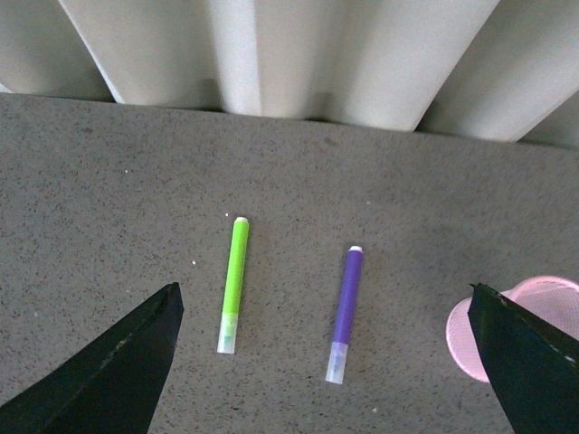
the cup at 549,296 lateral side	Right
